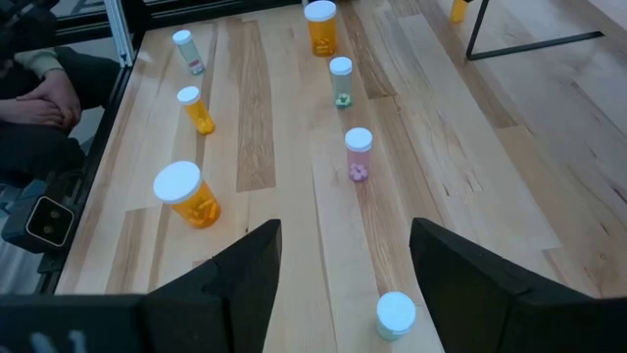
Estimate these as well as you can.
- If the column index for the small medicine bottle at 181,189 were accidentally copied from the pink bottle at 358,138, would it be too small or too large, with columns numbered left to right?
= too large
- If a divider is placed between the small medicine bottle at 181,189 and the pink bottle at 358,138, on which side of it in the image does the small medicine bottle at 181,189 end up, right or left?
= left
